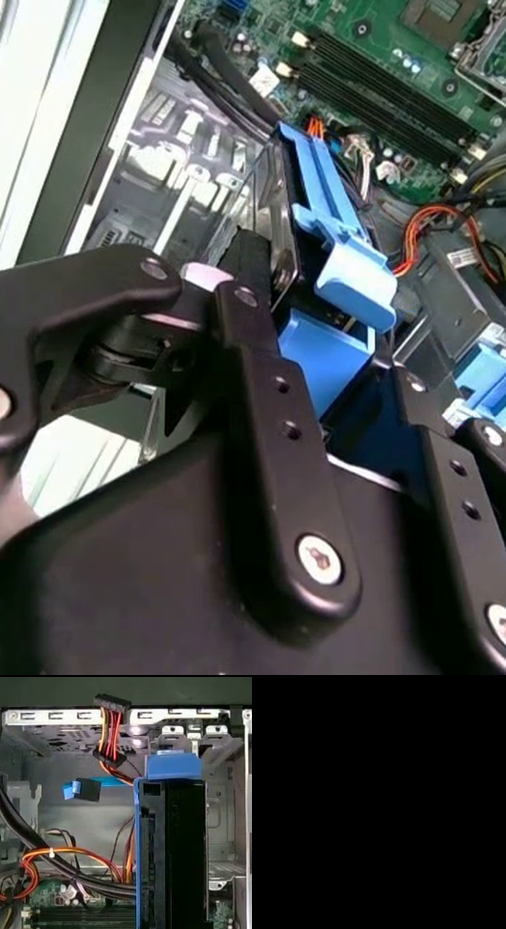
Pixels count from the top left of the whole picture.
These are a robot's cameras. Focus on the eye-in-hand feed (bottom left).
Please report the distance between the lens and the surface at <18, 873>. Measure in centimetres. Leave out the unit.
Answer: 43.1
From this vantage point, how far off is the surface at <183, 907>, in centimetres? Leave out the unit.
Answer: 12.9
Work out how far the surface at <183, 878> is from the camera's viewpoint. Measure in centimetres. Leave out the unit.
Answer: 13.0
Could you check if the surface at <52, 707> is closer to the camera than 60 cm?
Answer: Yes.
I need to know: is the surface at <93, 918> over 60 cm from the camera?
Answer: No.
